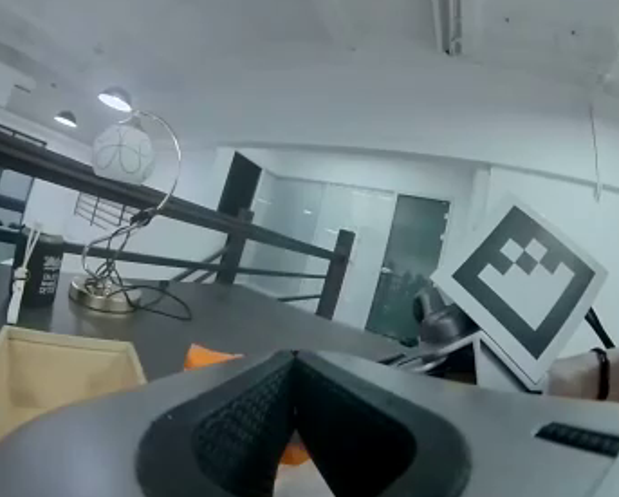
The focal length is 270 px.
real distance pixel <401, 293> to pixel <273, 194>:
9 ft
measured depth of pixel <352, 11>:
7 ft
depth to pixel <242, 168>:
14 ft
viewer distance to pixel <224, 205>:
13 ft
